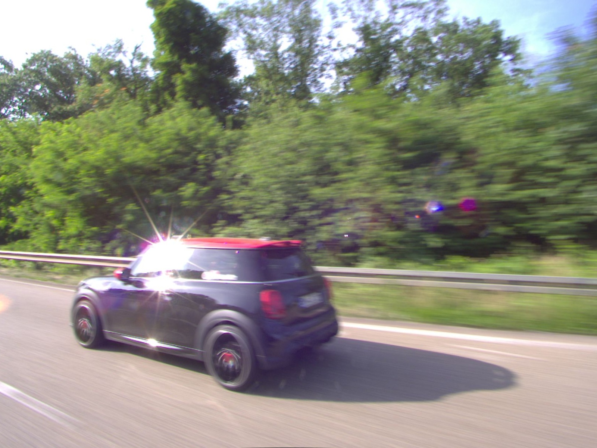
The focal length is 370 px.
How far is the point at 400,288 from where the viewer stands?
302 inches

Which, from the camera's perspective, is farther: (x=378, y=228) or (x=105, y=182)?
(x=105, y=182)

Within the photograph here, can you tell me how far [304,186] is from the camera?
1325cm

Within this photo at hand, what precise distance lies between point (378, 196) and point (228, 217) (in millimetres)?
7314

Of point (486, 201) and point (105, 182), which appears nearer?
point (486, 201)

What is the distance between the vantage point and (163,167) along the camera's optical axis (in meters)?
18.4

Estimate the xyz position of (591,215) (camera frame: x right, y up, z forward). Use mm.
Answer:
(7865, 226, 10148)

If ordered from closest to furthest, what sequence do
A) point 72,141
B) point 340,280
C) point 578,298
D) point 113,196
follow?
point 340,280
point 578,298
point 113,196
point 72,141

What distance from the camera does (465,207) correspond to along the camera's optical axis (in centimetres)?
1270

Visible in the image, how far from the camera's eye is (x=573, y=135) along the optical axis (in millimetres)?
9945

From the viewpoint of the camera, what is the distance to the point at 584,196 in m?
9.57

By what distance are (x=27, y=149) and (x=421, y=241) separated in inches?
1151

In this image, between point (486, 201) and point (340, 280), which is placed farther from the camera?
point (486, 201)

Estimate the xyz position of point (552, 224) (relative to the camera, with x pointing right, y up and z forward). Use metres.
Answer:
(6.80, -0.01, 10.10)

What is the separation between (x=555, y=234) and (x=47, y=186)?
19053 mm

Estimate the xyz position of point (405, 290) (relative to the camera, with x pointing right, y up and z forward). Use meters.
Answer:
(2.07, -1.23, 7.16)

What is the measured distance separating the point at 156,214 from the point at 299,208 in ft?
20.4

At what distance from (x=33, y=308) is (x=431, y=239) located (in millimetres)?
9980

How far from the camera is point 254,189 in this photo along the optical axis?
52.2 ft

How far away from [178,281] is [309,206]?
349 inches

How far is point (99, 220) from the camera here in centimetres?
1630

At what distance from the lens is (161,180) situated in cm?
1717

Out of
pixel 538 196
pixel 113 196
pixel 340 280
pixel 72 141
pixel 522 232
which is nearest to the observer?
pixel 340 280
